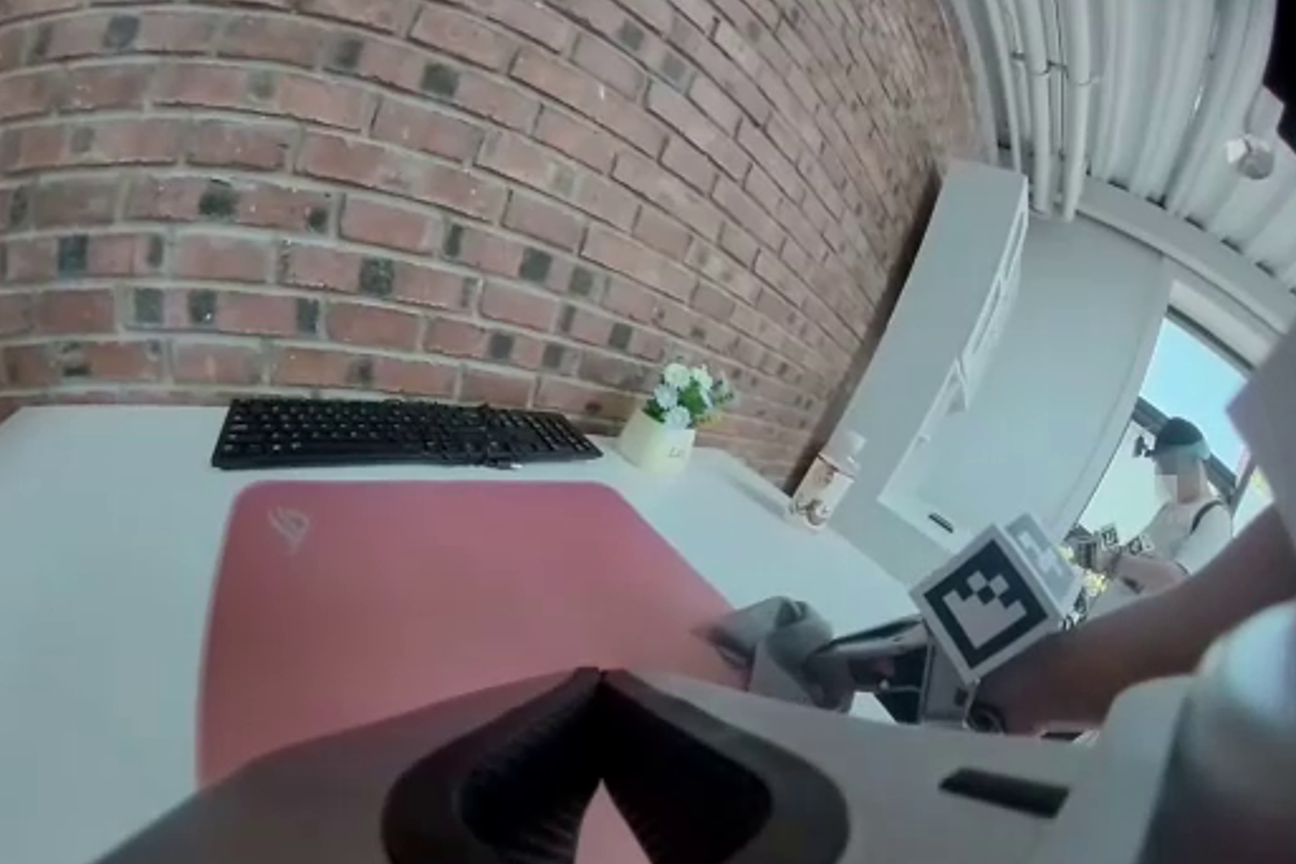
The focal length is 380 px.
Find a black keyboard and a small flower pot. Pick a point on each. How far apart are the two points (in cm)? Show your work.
Black keyboard: at (264, 430), depth ~ 29.2 cm
Small flower pot: at (658, 448), depth ~ 57.6 cm
Difference across the image ~ 41.0 cm
Depth difference = 57.6 - 29.2 = 28.4 cm
Total distance = sqrt(difference across the image**2 + depth difference**2) = sqrt(41.0**2 + 28.4**2) = 49.9 cm
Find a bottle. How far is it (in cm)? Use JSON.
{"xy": [832, 476], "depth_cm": 55.2}
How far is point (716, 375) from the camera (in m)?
0.78
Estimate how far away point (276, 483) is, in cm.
26.9
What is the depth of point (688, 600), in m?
0.34
